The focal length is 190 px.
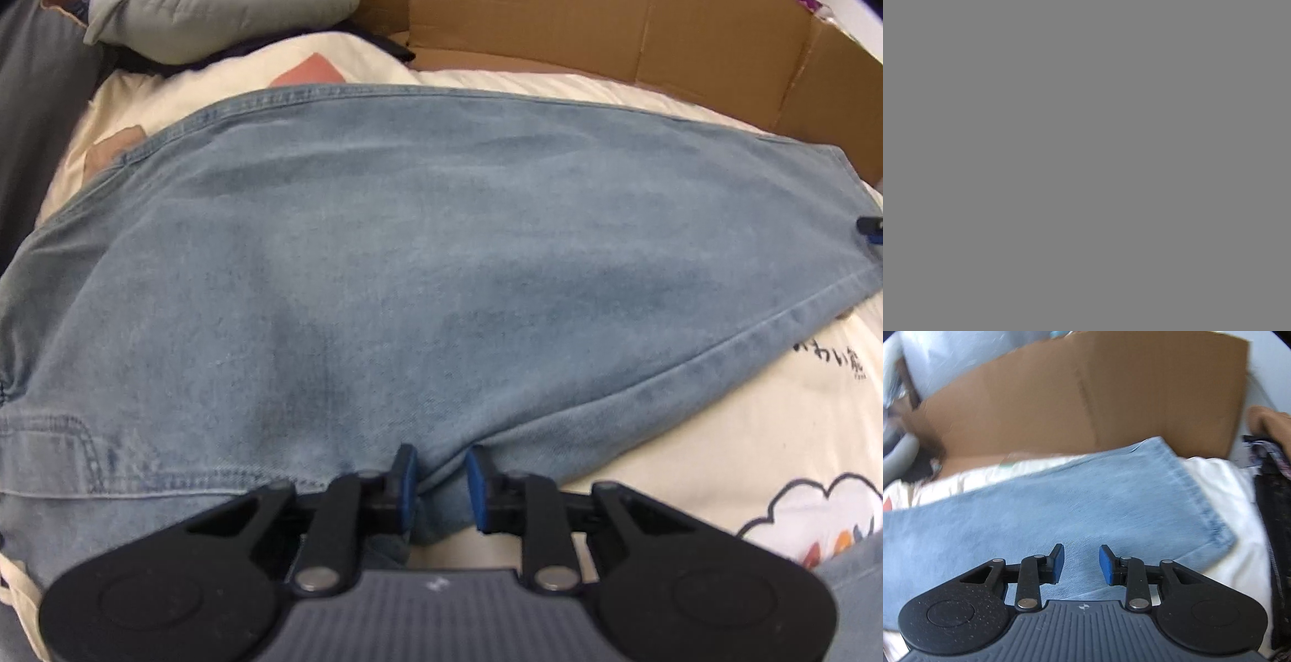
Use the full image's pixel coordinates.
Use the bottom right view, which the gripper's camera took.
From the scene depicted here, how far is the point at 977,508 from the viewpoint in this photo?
0.27 metres

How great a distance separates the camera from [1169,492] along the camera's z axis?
211 mm

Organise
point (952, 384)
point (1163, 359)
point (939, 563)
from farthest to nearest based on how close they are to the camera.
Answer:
point (952, 384)
point (939, 563)
point (1163, 359)

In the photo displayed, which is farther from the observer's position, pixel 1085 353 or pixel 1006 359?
pixel 1006 359

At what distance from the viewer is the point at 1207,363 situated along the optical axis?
13.8 cm

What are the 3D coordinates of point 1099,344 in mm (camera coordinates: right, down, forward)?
(18, -189, 165)

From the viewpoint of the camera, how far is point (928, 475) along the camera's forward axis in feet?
1.39

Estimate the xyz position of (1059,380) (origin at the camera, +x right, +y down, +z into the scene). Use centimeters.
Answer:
(-3.6, -18.3, 23.5)

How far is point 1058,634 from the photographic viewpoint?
4.3 cm

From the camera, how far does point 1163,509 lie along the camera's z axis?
0.659 feet

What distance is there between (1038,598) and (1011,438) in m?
0.38

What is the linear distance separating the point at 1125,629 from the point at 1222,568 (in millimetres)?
164

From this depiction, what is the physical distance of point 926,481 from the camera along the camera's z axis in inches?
16.15

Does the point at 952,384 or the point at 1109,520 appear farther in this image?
the point at 952,384

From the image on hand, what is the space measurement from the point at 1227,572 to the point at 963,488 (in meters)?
0.43

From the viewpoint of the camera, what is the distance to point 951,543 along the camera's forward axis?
0.23 meters

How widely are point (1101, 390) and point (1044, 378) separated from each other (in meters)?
0.09

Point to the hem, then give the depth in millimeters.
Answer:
(1204, 509), 184 millimeters
